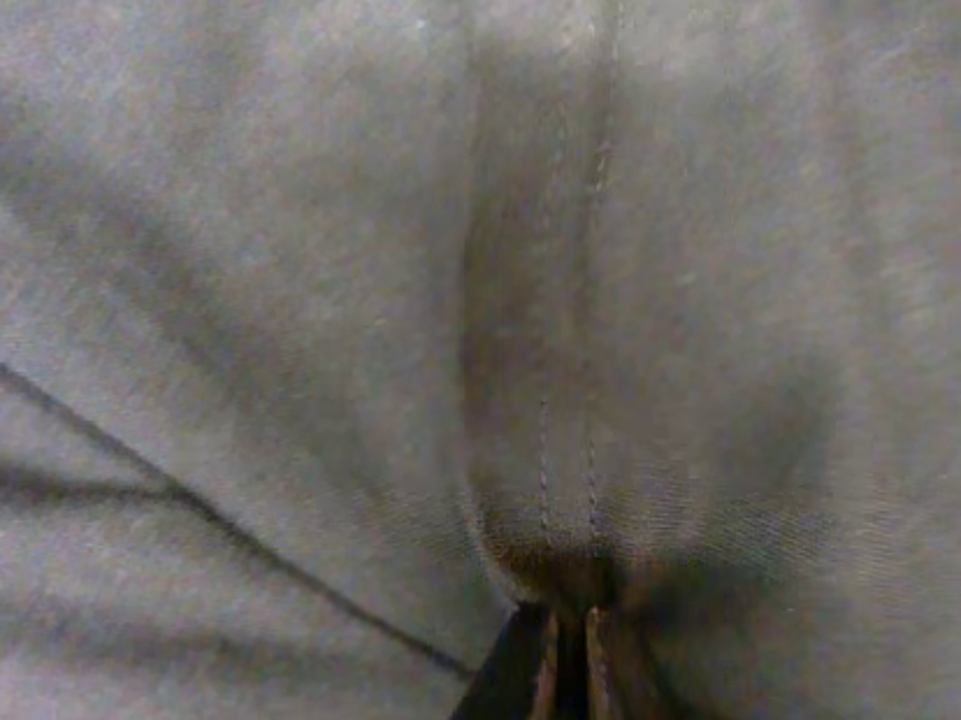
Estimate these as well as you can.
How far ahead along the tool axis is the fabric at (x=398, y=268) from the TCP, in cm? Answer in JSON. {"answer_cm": 2.7}
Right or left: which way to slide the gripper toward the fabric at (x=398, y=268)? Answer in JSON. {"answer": "left"}
